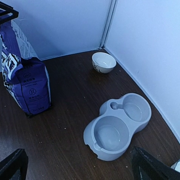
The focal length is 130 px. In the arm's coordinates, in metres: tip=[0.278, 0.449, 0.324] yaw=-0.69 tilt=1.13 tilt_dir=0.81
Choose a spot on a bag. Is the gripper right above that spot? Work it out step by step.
Bag: at (25, 75)
Where the gripper would land: (65, 174)
Error right in the image ≈ -0.120 m
Error up in the image ≈ 0.207 m
Image right, in the arm's axes = (cos(yaw), sin(yaw)) = (cos(-0.69), sin(-0.69)) = (0.771, -0.637)
Image up, in the arm's axes = (-sin(yaw), cos(yaw)) = (0.637, 0.771)
Move = error right · image right + error up · image up = -0.120 · (0.771, -0.637) + 0.207 · (0.637, 0.771) = (0.039, 0.236) m
New position = tip + move = (0.278, 0.449) + (0.039, 0.236) = (0.317, 0.685) m
Distance to move = √(0.039² + 0.236²) = 0.239 m
Lined up (within 0.02 m)? 0.239 ≥ 0.02, so no
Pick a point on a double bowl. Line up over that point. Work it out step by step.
Double bowl: at (119, 125)
Where the gripper would land: (65, 174)
Error right in the image ≈ 0.178 m
Error up in the image ≈ 0.158 m
Image right, in the arm's axes = (cos(yaw), sin(yaw)) = (cos(-0.69), sin(-0.69)) = (0.771, -0.637)
Image up, in the arm's axes = (-sin(yaw), cos(yaw)) = (0.637, 0.771)
Move = error right · image right + error up · image up = 0.178 · (0.771, -0.637) + 0.158 · (0.637, 0.771) = (0.238, 0.008) m
New position = tip + move = (0.278, 0.449) + (0.238, 0.008) = (0.516, 0.457) m
Distance to move = √(0.238² + 0.008²) = 0.238 m
Lined up already (within 0.02 m)? 0.238 ≥ 0.02, so no
